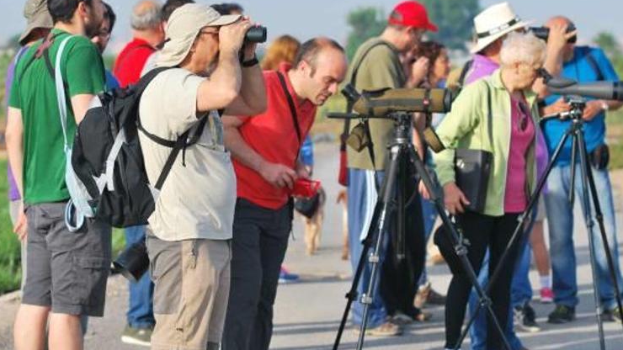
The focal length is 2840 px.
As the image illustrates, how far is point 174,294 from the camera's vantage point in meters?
10.3

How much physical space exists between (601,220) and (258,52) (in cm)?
383

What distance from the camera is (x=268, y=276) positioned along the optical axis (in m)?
13.0

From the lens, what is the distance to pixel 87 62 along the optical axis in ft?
38.0

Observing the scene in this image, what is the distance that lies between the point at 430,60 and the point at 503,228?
5932 mm

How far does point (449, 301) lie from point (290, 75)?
191 cm

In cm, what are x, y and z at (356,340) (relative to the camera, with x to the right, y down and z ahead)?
(26, 97, 1666)

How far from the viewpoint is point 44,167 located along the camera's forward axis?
11909 millimetres

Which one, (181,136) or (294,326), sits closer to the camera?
(181,136)

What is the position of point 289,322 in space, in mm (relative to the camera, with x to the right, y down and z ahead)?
(-142, 943, 18111)

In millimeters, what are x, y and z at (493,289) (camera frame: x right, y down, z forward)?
(953, 601, 14834)

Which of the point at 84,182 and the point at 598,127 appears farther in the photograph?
the point at 598,127

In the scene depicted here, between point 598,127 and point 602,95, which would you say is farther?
point 598,127

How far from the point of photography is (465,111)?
14.3m

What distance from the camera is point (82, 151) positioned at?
1051 cm

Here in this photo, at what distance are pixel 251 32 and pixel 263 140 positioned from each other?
2866mm

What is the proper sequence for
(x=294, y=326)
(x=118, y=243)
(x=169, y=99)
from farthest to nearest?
(x=118, y=243) → (x=294, y=326) → (x=169, y=99)

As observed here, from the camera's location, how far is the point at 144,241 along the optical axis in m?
11.2

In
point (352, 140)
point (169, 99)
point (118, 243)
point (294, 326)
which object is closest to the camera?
point (169, 99)

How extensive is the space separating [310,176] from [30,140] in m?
3.43

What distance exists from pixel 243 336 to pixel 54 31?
154 centimetres

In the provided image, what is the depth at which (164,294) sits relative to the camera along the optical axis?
10358mm

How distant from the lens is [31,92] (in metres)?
11.9
